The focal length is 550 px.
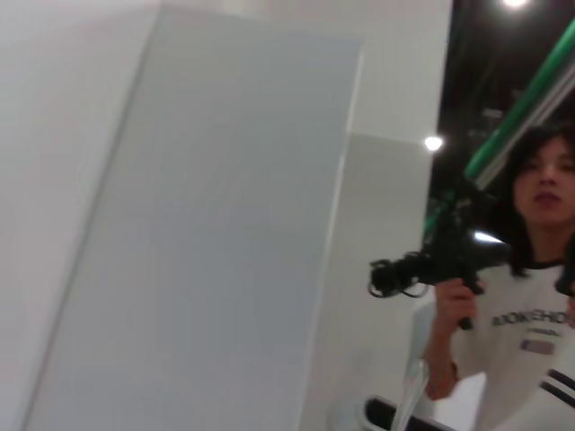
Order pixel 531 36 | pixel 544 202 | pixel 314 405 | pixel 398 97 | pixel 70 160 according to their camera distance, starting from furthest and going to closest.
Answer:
pixel 531 36, pixel 398 97, pixel 314 405, pixel 544 202, pixel 70 160

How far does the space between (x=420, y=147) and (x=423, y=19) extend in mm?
528

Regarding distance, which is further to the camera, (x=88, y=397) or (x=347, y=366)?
(x=347, y=366)

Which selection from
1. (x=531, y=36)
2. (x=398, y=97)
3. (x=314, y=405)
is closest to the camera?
(x=314, y=405)

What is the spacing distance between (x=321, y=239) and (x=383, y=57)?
1329mm

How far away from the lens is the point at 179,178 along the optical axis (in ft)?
2.932

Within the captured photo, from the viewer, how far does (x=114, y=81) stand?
861 mm

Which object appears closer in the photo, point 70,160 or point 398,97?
point 70,160

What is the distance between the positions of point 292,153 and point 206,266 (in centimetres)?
23.5

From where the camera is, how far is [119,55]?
86.1 centimetres

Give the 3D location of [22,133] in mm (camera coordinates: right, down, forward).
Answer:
(-305, -100, 651)

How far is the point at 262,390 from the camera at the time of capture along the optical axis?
80.8cm

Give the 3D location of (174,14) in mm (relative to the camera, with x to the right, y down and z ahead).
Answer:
(-190, -361, 979)

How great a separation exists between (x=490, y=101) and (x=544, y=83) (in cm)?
119.5

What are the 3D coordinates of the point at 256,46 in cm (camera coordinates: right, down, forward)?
(-4.4, -30.2, 96.5)

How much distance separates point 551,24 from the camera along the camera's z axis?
3.417 metres

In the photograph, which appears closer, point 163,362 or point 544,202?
point 163,362

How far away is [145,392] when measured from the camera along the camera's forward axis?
2.637 feet

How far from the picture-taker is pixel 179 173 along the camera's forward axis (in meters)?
0.896

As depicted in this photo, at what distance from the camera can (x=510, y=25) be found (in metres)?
3.544

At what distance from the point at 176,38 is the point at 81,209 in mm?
351

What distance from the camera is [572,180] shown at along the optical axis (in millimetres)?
1011

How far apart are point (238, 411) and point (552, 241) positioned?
66.8 centimetres
